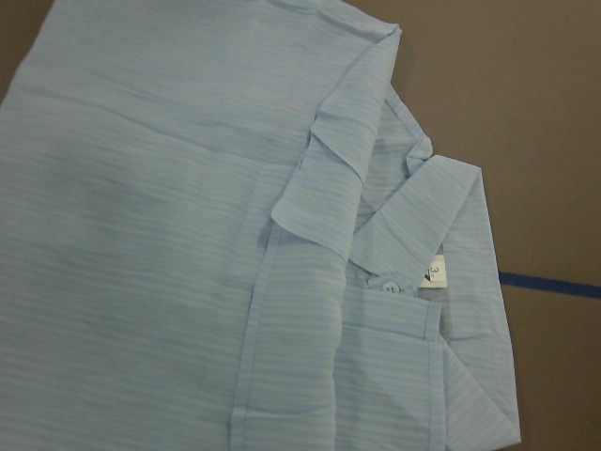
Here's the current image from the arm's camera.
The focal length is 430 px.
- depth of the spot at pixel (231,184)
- 33 cm.
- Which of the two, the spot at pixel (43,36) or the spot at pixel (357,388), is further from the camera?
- The spot at pixel (43,36).
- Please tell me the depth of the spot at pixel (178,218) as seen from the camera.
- 31 cm.
